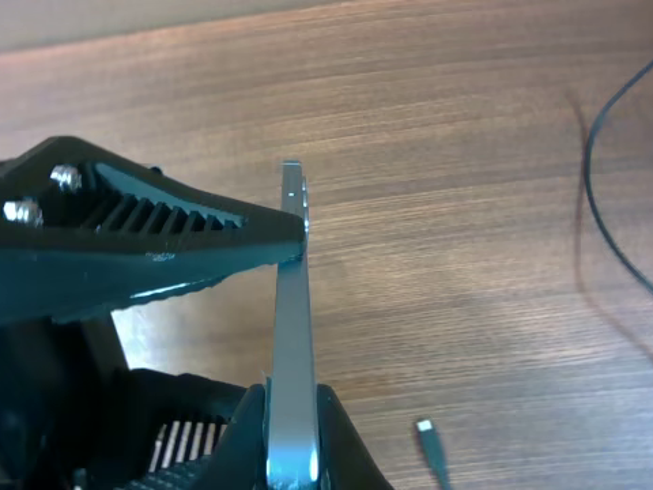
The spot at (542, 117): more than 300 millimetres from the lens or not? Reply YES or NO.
YES
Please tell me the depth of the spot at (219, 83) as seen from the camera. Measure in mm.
430 millimetres
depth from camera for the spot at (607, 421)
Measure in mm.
322 millimetres
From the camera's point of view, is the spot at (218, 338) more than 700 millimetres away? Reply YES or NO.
NO
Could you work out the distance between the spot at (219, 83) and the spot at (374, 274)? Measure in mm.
244 millimetres
